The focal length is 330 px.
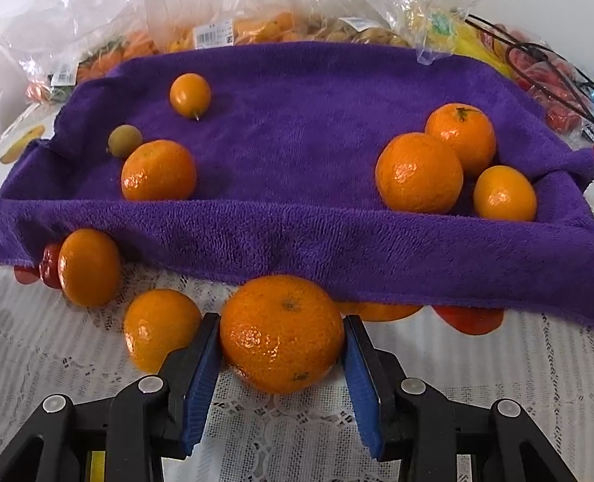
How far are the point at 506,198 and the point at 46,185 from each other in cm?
26.7

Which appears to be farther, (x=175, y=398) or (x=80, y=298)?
(x=80, y=298)

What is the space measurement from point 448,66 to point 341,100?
0.334 feet

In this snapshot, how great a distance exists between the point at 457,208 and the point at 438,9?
0.238 metres

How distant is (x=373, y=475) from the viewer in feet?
0.303

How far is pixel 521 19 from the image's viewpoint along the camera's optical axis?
0.994ft

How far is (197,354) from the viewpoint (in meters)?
0.091

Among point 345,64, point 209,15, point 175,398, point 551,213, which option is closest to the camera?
point 175,398

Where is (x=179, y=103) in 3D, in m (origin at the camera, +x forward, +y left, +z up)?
(0.220, 0.086, 0.102)

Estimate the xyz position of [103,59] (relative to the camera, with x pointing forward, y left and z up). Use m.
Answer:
(0.301, 0.227, 0.217)

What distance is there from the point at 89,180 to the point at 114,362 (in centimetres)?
13.7

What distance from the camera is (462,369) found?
4.51 inches

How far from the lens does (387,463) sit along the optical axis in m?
0.095

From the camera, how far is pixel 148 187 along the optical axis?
0.494 feet

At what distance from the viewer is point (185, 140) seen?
0.706 feet

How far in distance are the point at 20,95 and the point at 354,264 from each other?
0.607 metres

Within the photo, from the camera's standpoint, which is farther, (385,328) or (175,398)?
(385,328)

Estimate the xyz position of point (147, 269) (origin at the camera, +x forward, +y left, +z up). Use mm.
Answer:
(153, 74, -14)

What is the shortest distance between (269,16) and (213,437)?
359 mm

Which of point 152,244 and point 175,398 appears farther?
point 152,244

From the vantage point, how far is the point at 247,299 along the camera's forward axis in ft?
0.349

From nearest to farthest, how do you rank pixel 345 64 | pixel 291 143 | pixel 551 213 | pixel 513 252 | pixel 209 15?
pixel 513 252, pixel 551 213, pixel 291 143, pixel 345 64, pixel 209 15

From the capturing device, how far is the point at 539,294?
4.69 inches
